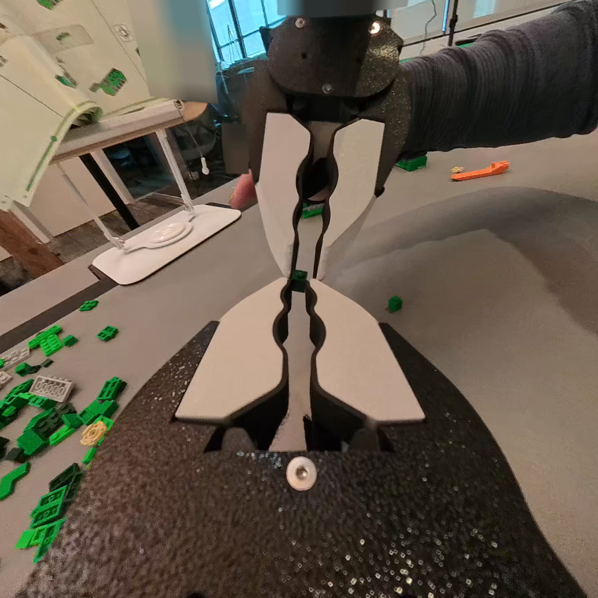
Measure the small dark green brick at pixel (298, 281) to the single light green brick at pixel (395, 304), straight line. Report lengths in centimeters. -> 11 centimeters
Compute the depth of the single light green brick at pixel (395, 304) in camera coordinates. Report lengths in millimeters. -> 212 millimeters
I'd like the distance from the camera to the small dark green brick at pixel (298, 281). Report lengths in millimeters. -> 137 millimeters
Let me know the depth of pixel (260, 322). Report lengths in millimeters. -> 95 millimeters
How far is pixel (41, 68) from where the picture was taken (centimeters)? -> 24 centimeters
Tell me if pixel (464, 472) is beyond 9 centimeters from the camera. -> no
